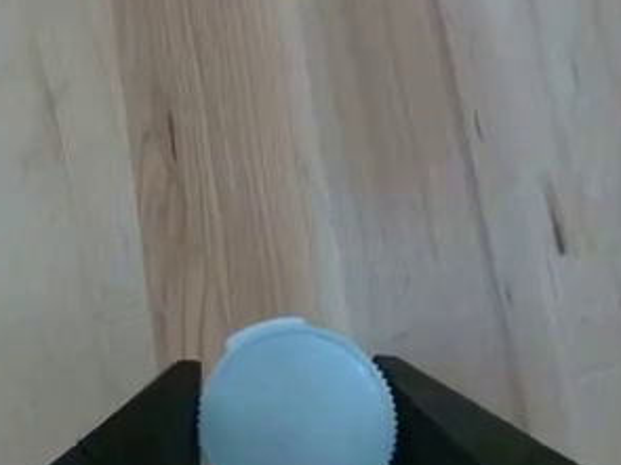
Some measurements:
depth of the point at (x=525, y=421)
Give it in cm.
15.3 centimetres
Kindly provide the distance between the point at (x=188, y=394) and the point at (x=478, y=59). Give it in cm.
11.5 centimetres
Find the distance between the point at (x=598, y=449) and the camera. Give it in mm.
153 millimetres
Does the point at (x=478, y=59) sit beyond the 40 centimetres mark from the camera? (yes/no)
no
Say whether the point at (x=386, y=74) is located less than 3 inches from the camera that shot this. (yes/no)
no
